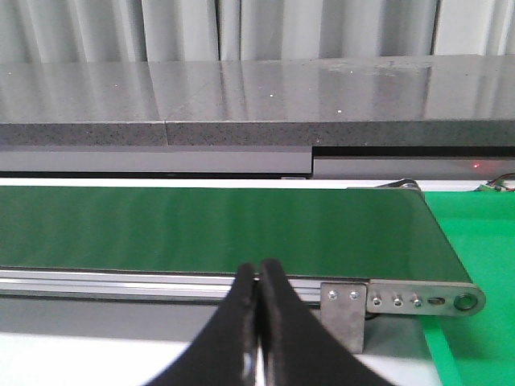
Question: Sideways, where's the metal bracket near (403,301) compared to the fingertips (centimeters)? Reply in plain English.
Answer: Just about 10.4 cm to the right.

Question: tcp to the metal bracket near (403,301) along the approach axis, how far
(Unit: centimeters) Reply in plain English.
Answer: Approximately 13.6 cm.

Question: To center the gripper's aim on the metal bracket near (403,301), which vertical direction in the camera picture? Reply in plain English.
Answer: Looks like down.

